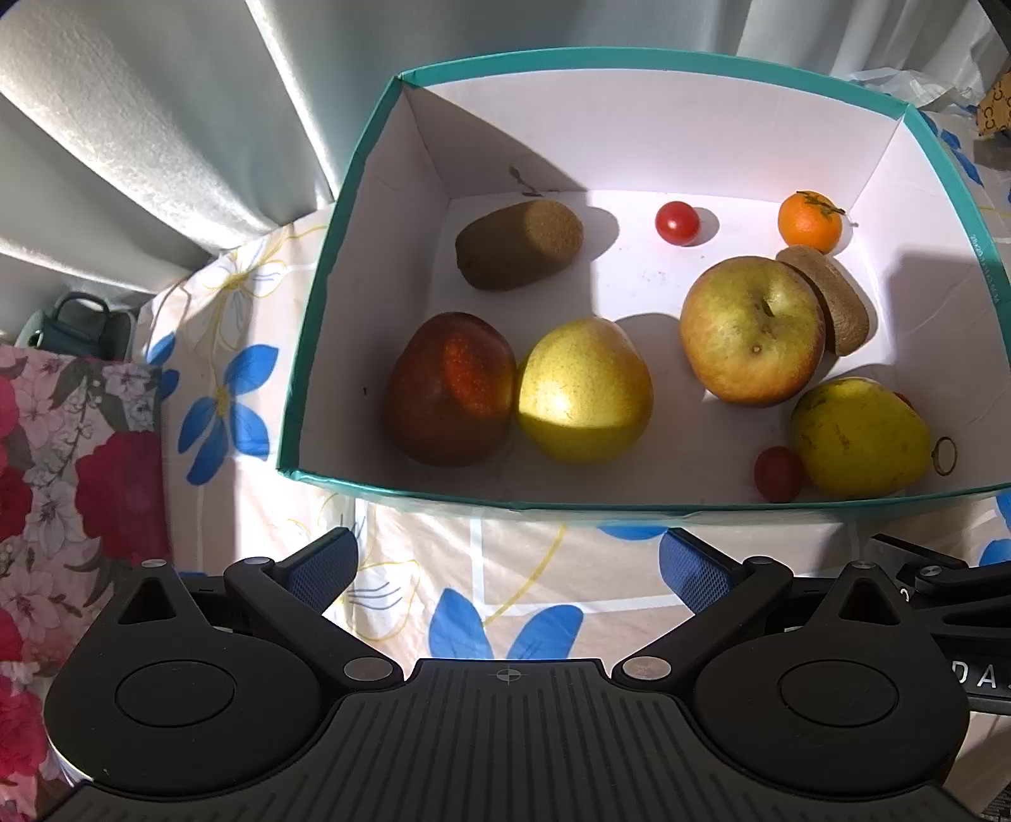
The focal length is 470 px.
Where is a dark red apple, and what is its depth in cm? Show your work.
Location: (450, 389)
Edges: (438, 465), (463, 313)
Size in the image = √((463 - 438)² + (465 - 313)²) = 154 px
Actual size ≈ 6.6 cm
Depth = focal length · actual size / size in the image = 470 · 6.6 / 154 = 20.1 cm
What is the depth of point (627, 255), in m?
0.257
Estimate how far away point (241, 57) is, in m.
0.177
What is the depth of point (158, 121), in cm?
17.8
